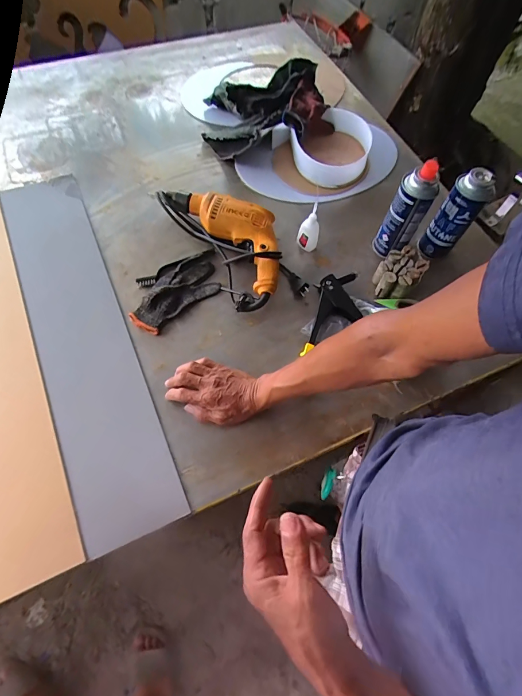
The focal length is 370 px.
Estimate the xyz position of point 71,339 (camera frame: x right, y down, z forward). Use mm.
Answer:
(-336, -15, 656)

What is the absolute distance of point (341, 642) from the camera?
0.315m

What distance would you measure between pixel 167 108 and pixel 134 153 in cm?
16.0

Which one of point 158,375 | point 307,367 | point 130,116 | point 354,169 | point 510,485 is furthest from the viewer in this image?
point 130,116

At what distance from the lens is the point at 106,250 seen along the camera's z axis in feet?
2.429

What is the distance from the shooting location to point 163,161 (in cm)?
87.3

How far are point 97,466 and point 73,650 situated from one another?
880 millimetres

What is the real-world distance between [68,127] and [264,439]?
0.854m

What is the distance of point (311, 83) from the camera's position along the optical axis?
35.02 inches

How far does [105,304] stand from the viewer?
687 millimetres

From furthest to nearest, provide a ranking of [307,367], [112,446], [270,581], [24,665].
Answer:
[24,665]
[112,446]
[307,367]
[270,581]

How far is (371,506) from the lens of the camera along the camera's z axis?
0.401m

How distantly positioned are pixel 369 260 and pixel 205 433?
0.483 m

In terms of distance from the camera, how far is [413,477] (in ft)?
1.037

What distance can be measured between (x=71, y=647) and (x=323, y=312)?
1176 millimetres

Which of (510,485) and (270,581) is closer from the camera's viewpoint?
(510,485)

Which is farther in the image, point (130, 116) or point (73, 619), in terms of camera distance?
point (73, 619)

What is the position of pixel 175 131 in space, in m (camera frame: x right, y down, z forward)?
(-0.204, -0.518, 0.885)

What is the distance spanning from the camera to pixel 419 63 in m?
1.262

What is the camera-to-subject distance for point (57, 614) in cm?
106.1

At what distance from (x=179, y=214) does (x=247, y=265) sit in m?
0.171

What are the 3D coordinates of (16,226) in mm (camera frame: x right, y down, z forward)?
(-483, -240, 733)

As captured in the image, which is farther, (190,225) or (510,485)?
(190,225)
